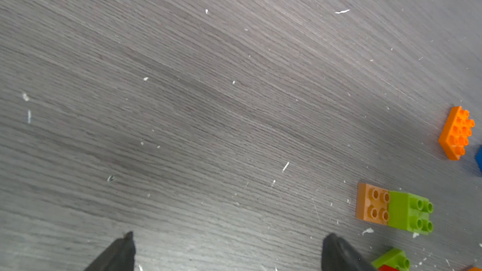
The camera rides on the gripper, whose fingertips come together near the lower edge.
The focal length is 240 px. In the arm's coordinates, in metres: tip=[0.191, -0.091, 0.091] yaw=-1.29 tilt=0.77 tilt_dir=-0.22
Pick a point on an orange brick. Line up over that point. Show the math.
Orange brick: at (459, 126)
Going straight down, the gripper lands at: (174, 215)
Error right in the image ≈ 0.361 m
Error up in the image ≈ 0.075 m
Image right, in the arm's axes = (cos(yaw), sin(yaw)) = (cos(-1.29), sin(-1.29)) = (0.277, -0.961)
Image up, in the arm's axes = (-sin(yaw), cos(yaw)) = (0.961, 0.277)
Move = error right * image right + error up * image up = 0.361 * (0.277, -0.961) + 0.075 * (0.961, 0.277) = (0.172, -0.326) m
Target = tip + move = (0.191, -0.091) + (0.172, -0.326) = (0.363, -0.417) m
Length of the move = sqrt(0.172^2 + (-0.326)^2) = 0.369 m
Lined up before moving (within 0.02 m)? 0.369 >= 0.02, so no
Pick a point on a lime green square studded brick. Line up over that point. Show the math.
Lime green square studded brick: at (410, 208)
Going straight down, the gripper lands at: (174, 215)
Error right in the image ≈ 0.214 m
Error up in the image ≈ -0.006 m (as if seen from straight overhead; perspective puts the point's pixel above the landing spot)
Image right, in the arm's axes = (cos(yaw), sin(yaw)) = (cos(-1.29), sin(-1.29)) = (0.277, -0.961)
Image up, in the arm's axes = (-sin(yaw), cos(yaw)) = (0.961, 0.277)
Move = error right * image right + error up * image up = 0.214 * (0.277, -0.961) + (-0.006) * (0.961, 0.277) = (0.054, -0.207) m
Target = tip + move = (0.191, -0.091) + (0.054, -0.207) = (0.245, -0.298) m
Length of the move = sqrt(0.054^2 + (-0.207)^2) = 0.214 m
Lined up before moving (within 0.02 m)? 0.214 >= 0.02, so no
